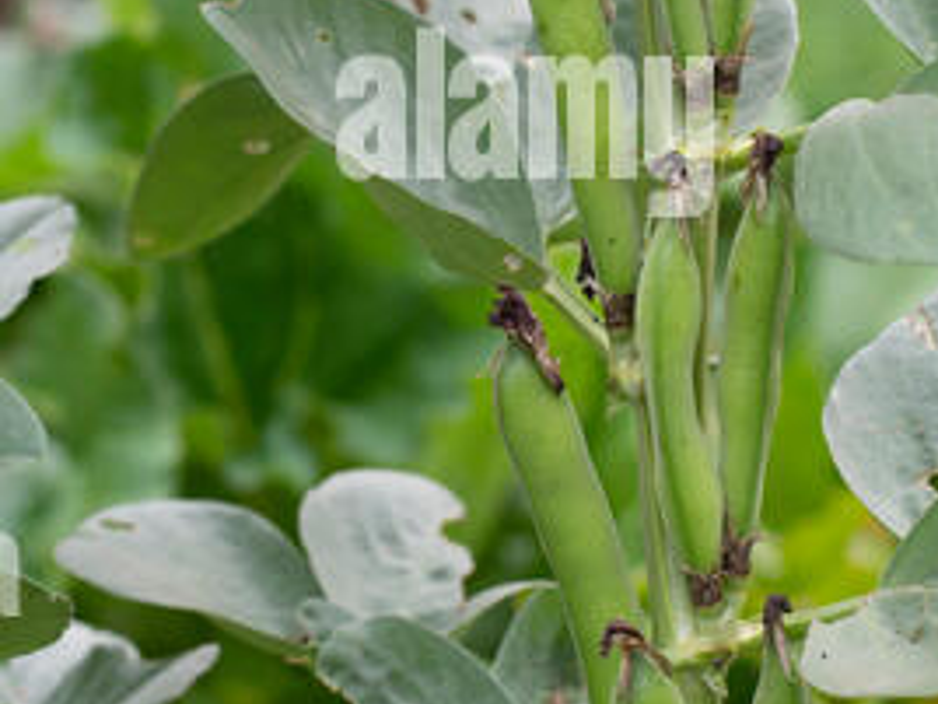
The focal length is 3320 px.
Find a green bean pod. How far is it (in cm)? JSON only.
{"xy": [568, 530], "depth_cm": 69.4}
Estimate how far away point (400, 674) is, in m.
0.703
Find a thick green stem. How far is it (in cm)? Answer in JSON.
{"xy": [659, 544], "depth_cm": 69.9}
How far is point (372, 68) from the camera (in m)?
0.670
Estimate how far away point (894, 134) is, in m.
0.620
